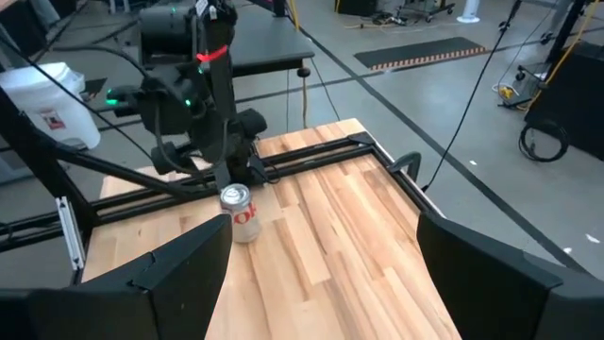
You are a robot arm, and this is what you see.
Does the gap between the lens and the spot at pixel x=212, y=209 exceed 30 cm?
(A) Yes
(B) No
A

From the camera's point of view, is the spot at pixel x=444, y=226 more than 4.8 cm away?
(A) Yes
(B) No
A

How far away does the spot at pixel x=502, y=116 sit from the point where this was shot?
(A) 367.2 cm
(B) 254.3 cm
(C) 176.1 cm
B

The spot at pixel x=148, y=199 nearer to the lens than the spot at pixel x=119, y=160?
(A) Yes
(B) No
A

